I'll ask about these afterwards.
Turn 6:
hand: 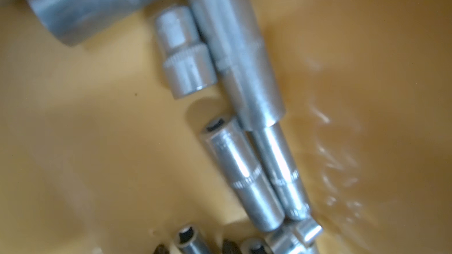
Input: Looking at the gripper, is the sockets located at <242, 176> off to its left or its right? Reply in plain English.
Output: That's right.
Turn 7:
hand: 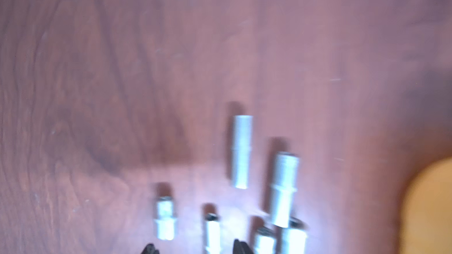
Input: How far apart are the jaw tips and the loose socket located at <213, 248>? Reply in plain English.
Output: It measures 0.054 m.
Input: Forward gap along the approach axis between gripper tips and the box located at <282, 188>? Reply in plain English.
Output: I'd say 0.044 m.
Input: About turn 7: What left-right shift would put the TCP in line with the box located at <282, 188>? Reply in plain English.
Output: I'd say 0.059 m to the right.
